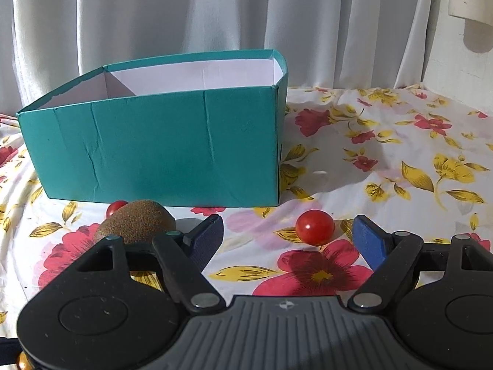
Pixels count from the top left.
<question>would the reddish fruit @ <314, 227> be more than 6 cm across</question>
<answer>No</answer>
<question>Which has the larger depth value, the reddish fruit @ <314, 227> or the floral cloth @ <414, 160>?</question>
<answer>Probably the floral cloth.</answer>
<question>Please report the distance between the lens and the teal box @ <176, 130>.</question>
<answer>It's about 20.4 cm away.</answer>
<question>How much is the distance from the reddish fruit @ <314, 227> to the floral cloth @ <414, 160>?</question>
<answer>Straight line: 18.7 cm.</answer>
